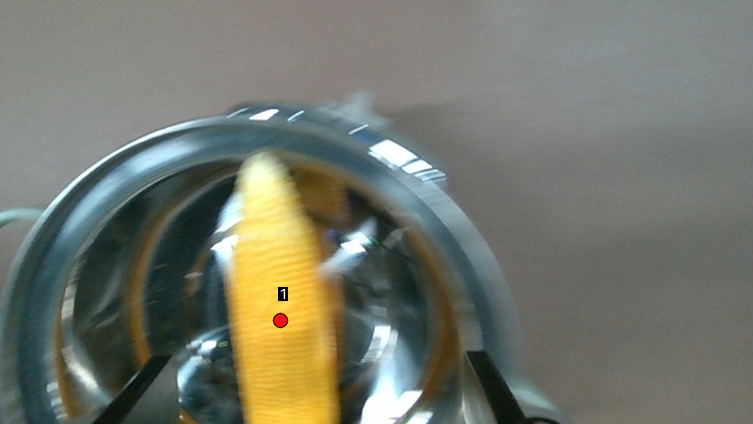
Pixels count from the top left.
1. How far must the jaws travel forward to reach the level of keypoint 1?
32 mm
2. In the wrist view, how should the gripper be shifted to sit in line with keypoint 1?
19 mm left; 1 mm up
